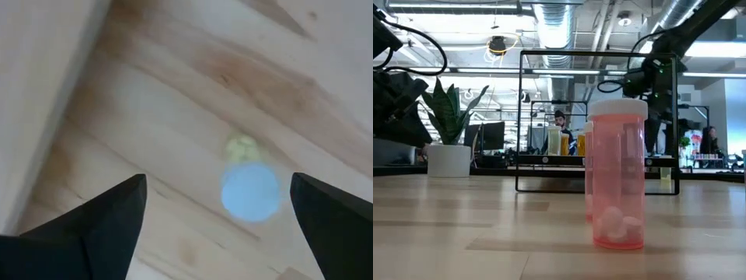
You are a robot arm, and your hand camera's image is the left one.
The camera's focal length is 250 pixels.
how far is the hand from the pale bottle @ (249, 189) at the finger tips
13 mm
